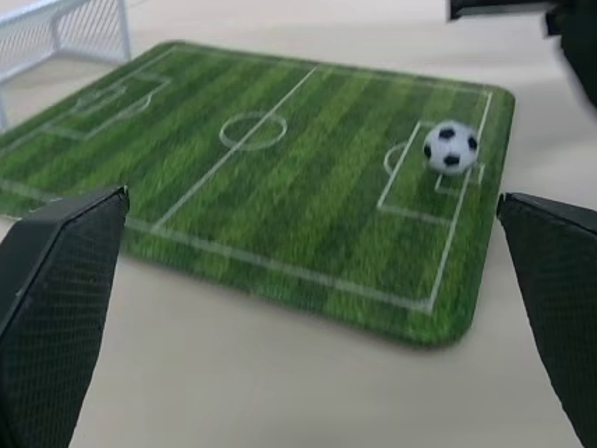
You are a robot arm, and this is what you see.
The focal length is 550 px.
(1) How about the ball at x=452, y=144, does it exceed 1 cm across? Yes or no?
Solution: yes
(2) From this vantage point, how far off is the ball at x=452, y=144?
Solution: 0.229 m
